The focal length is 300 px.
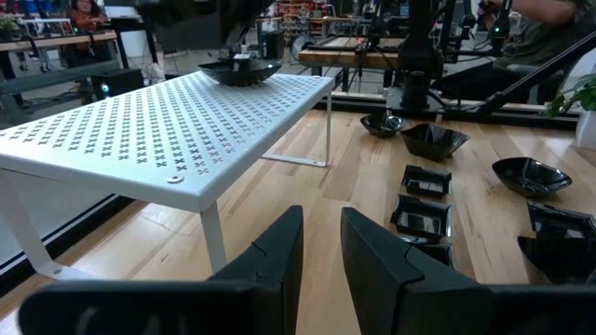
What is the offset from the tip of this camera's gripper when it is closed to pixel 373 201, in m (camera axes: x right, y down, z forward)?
(0.087, 0.022, 0.286)

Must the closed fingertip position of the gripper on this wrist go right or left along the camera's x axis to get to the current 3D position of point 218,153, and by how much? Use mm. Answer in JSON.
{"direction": "left", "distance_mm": 67}

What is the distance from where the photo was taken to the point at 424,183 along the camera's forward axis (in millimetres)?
423

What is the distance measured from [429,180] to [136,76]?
3.034 meters

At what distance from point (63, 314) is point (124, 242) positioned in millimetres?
346

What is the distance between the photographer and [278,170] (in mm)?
473

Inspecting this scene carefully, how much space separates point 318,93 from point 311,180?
13.5cm

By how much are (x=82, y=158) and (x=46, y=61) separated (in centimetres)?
367.9

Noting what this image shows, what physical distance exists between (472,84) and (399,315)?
59.45 inches

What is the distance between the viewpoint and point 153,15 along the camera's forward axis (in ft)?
1.001

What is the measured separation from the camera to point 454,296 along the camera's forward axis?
4.5 cm

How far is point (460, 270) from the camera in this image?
0.948 feet

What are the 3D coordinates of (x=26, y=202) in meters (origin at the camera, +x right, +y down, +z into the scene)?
(-0.276, 0.032, 0.301)

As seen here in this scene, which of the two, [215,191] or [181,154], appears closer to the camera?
[215,191]

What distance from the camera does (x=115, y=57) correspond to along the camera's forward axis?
3.137 metres

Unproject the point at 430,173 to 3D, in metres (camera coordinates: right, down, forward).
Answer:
(0.187, 0.004, 0.429)

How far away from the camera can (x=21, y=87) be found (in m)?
2.581

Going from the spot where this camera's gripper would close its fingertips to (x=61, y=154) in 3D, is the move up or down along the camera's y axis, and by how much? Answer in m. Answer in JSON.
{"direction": "up", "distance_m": 0.031}

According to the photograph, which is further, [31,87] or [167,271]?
[31,87]

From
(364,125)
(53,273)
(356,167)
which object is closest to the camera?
(53,273)

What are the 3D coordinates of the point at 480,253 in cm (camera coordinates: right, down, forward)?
(18.7, 8.6, 30.9)

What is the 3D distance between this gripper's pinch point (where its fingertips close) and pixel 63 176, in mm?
186

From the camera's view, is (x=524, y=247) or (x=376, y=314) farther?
(x=524, y=247)

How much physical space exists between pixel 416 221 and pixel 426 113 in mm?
396

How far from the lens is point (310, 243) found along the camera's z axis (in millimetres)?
326

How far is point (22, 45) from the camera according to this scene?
234.1 cm

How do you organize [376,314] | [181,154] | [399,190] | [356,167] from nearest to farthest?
[376,314] < [181,154] < [399,190] < [356,167]
